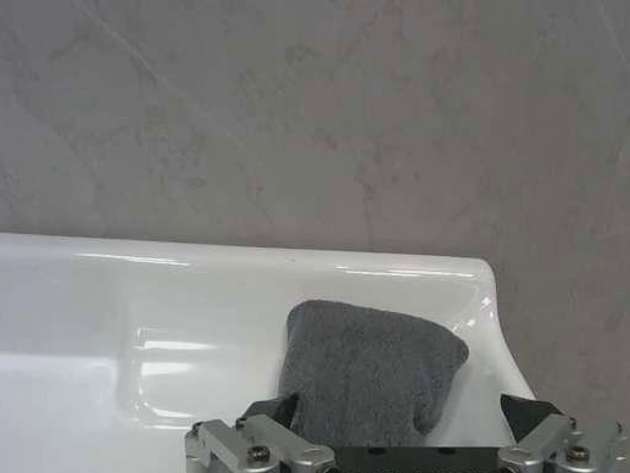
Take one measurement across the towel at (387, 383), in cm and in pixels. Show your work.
Real size ≈ 8.4 cm
Edge pixels: (283, 365), (448, 395)
Apparent size = √((448 − 283)² + (395 − 365)²) = 168 px
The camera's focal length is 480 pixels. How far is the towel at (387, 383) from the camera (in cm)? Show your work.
Distance from the camera = focal length × real size ÷ apparent size = 480 × 8.4 ÷ 168 = 24.0 cm
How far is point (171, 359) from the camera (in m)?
0.28
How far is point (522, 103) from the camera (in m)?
0.28
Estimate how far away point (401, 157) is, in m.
0.29
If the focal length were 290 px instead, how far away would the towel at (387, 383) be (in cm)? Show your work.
Distance from the camera = focal length × real size ÷ apparent size = 290 × 8.4 ÷ 168 = 14.5 cm
